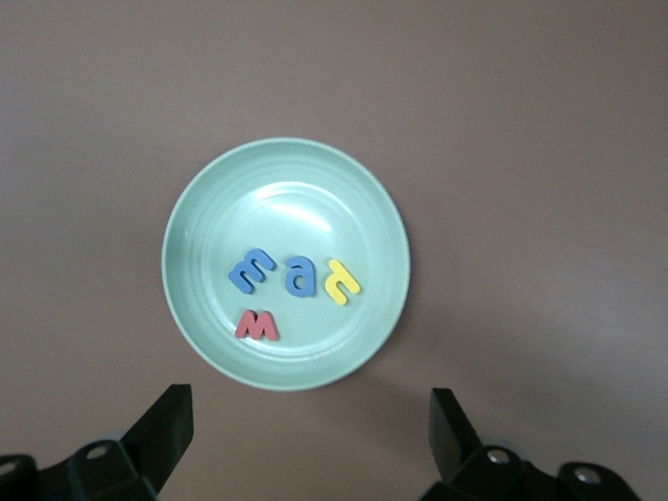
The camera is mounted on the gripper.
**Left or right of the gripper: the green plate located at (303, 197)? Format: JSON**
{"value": "left"}

